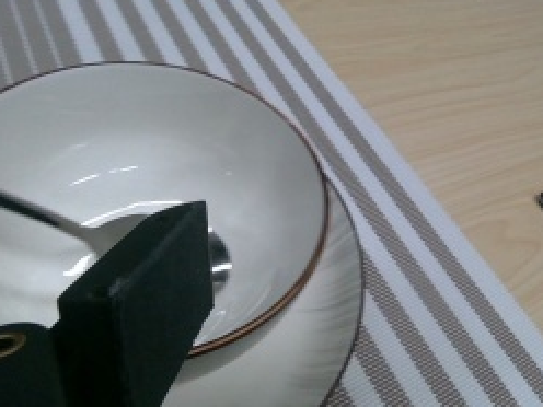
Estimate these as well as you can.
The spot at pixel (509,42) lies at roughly 0.40m from the camera.
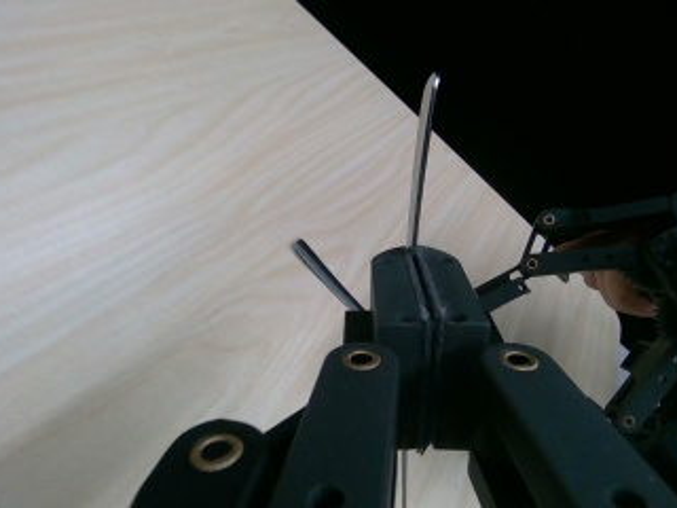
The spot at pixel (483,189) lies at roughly 0.44m from the camera.
